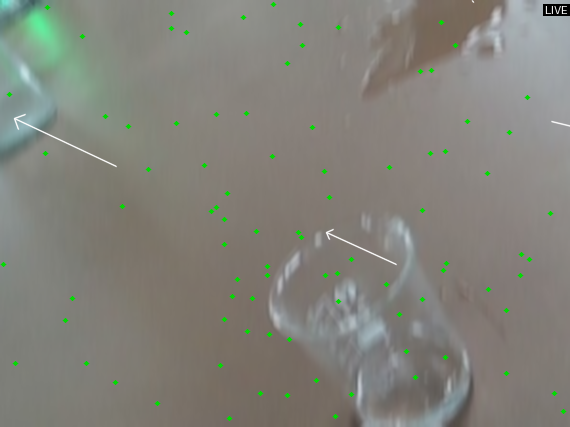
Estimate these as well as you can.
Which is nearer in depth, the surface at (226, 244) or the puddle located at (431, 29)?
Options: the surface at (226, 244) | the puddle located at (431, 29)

the surface at (226, 244)

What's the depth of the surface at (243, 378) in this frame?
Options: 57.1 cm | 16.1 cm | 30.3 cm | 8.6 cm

30.3 cm

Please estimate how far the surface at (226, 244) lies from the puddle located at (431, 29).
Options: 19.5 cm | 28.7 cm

19.5 cm

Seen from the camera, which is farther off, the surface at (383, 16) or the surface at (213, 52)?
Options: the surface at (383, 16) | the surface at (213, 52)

the surface at (213, 52)

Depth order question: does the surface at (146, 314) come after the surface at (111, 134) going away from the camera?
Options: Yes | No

No

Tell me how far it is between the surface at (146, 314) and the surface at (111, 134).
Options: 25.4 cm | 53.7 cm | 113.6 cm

25.4 cm

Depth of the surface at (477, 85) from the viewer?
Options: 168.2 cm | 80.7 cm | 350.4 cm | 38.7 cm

38.7 cm

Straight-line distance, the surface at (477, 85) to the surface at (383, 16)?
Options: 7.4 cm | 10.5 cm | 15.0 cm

15.0 cm

